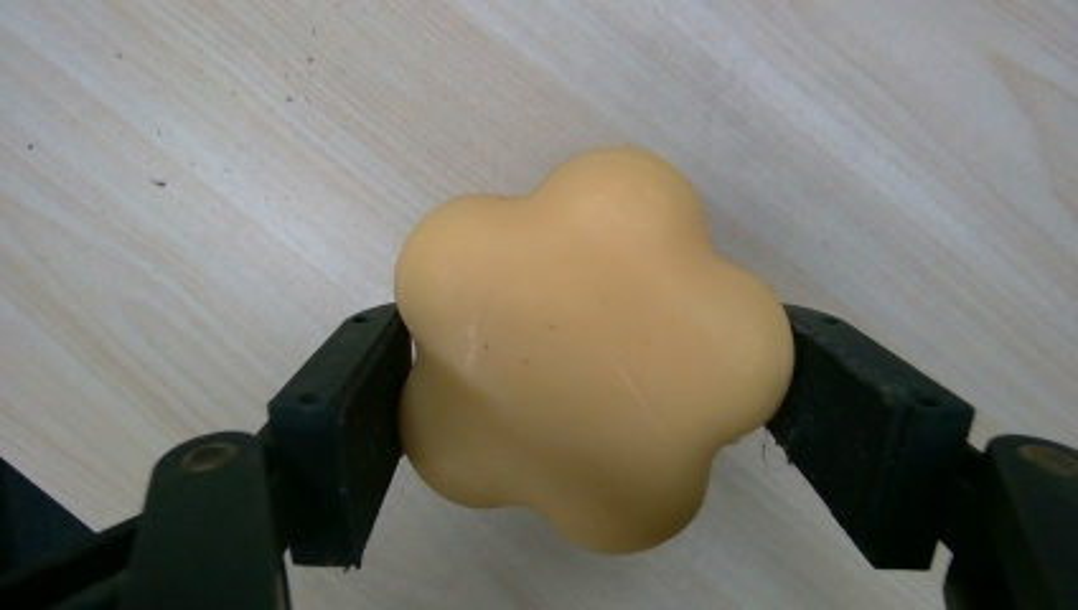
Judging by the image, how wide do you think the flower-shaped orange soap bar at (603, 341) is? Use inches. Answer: 2.0
